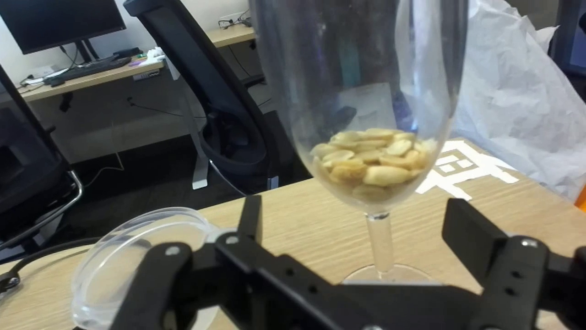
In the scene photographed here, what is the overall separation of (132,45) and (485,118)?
2612 millimetres

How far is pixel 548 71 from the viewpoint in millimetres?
473

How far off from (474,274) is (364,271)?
127 mm

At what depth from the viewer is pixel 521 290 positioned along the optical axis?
0.277 ft

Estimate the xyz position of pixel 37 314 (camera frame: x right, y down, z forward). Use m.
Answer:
(-0.224, 0.129, 0.296)

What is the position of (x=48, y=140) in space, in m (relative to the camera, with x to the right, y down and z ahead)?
(-1.060, -0.111, 1.465)

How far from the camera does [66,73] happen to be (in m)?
2.204

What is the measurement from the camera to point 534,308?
7.7 centimetres

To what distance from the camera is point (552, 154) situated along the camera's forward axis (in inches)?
18.12

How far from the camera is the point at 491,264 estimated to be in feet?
0.410

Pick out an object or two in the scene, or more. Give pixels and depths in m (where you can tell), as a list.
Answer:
- wine glass [355, 74]
- white plastic bag [517, 92]: 0.466 m
- clear round tub [119, 270]

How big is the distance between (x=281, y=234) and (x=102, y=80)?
1.974 meters

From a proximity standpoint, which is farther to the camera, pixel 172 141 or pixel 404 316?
pixel 172 141

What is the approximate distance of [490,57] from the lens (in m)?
0.470

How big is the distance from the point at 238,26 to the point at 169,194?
1214mm

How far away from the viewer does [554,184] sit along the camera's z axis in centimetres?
43.8

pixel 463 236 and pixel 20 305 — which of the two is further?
pixel 20 305

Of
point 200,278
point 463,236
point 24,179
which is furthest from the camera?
point 24,179
